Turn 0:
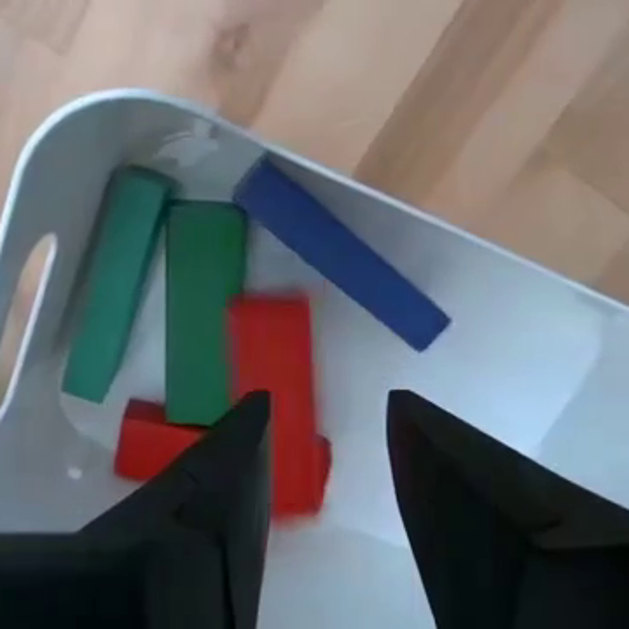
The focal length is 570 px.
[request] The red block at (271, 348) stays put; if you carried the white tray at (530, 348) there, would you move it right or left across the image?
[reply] Left.
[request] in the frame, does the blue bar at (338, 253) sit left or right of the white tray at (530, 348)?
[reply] Left.
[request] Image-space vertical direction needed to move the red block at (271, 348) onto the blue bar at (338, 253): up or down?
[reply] Up.
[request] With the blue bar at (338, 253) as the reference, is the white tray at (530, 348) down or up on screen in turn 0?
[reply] Down.
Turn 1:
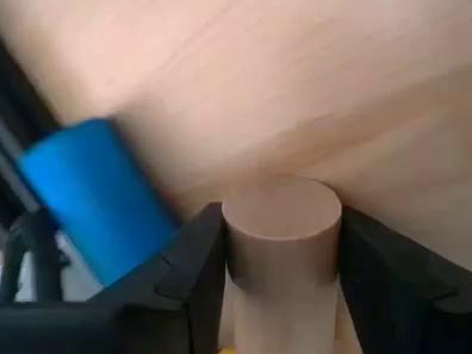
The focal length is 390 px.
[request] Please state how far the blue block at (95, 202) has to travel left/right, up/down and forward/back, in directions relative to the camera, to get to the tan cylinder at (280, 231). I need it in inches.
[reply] 2.0 inches to the right, 0.1 inches down and 1.1 inches back.
